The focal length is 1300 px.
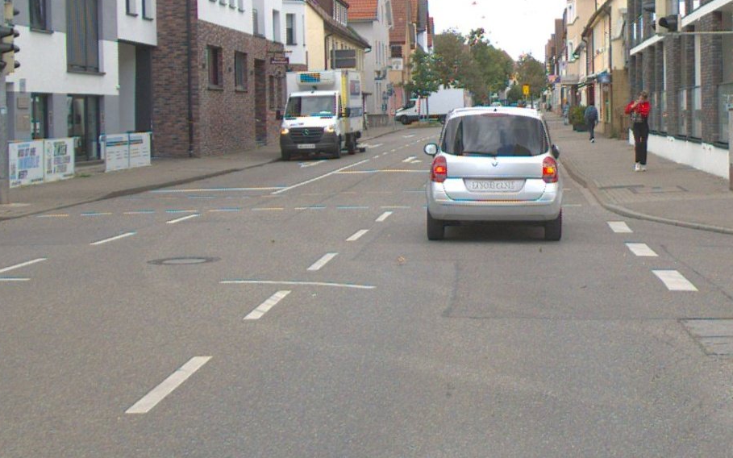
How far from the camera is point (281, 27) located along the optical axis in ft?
194

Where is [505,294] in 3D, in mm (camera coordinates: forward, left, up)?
(10787, -1146, -519)

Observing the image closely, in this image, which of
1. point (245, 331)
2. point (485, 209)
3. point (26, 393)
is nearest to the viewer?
point (26, 393)

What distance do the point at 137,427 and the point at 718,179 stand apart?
19952 millimetres

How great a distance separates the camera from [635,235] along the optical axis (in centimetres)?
1622

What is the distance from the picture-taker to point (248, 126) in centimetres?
5105

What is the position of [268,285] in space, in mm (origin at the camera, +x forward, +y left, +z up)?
(11671, 841, -463)

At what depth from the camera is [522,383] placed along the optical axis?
7288mm

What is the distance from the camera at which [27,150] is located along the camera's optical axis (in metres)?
28.7

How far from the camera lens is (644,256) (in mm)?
13631

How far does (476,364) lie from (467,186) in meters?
7.13

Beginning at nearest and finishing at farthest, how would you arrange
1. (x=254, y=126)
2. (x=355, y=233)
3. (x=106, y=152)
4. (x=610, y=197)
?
(x=355, y=233) < (x=610, y=197) < (x=106, y=152) < (x=254, y=126)

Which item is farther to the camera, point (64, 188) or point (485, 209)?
point (64, 188)

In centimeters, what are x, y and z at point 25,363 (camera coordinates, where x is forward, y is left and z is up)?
(840, 208, -77)

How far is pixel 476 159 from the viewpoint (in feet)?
48.9

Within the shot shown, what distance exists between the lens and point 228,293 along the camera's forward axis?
37.1 ft

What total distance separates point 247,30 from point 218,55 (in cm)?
452

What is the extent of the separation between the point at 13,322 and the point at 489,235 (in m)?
7.24

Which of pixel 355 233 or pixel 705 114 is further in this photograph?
pixel 705 114

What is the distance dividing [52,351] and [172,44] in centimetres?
3547

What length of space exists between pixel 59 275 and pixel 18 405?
6057 mm

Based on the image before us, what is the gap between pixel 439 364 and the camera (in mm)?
7851

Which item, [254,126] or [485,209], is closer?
[485,209]
